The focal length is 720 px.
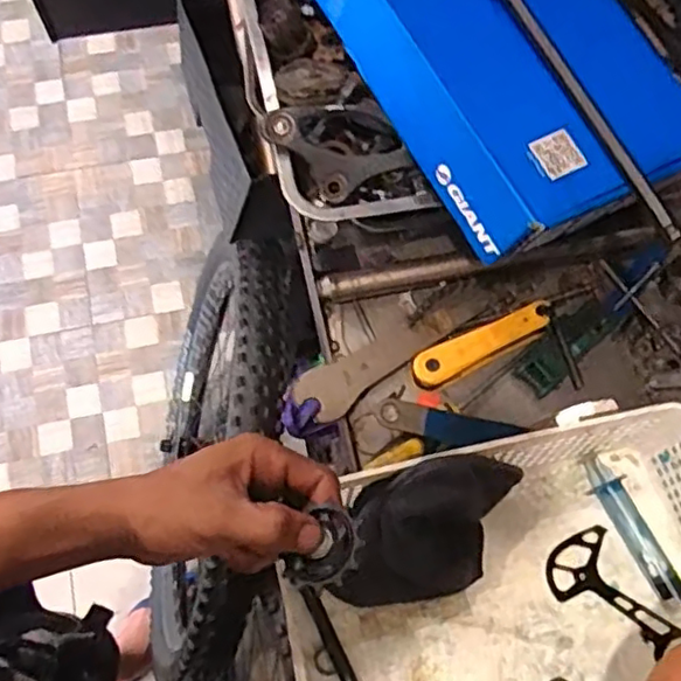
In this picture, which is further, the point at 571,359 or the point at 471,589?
the point at 571,359

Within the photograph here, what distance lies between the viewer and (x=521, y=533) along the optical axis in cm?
57.3

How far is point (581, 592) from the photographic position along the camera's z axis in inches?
21.97

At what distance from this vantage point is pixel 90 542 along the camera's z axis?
1.289ft

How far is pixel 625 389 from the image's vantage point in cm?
65.0

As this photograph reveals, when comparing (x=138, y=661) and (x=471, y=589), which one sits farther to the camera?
(x=138, y=661)

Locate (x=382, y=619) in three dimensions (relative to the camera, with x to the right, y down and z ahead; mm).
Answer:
(31, 211, 538)

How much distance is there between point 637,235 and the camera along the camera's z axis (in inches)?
25.92

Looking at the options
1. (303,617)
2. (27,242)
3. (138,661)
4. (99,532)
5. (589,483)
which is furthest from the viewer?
(27,242)

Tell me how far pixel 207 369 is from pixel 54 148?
711 millimetres

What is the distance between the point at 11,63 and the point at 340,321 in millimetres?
1471

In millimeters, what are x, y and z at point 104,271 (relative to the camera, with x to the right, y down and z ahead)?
(-520, -151, 1556)

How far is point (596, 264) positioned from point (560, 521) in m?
0.247

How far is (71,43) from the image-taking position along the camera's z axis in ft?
5.604

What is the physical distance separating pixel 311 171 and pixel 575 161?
208 mm

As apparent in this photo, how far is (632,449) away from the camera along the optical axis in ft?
2.007

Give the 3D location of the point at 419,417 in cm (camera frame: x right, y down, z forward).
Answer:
(6.4, 6.4, 59.0)

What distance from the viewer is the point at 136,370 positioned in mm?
1503

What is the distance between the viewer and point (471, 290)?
2.154ft

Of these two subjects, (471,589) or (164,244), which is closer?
(471,589)

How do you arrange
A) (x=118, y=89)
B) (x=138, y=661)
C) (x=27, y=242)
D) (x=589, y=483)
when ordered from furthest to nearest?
(x=118, y=89)
(x=27, y=242)
(x=138, y=661)
(x=589, y=483)

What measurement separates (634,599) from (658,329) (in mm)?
243

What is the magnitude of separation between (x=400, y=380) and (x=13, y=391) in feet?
3.591
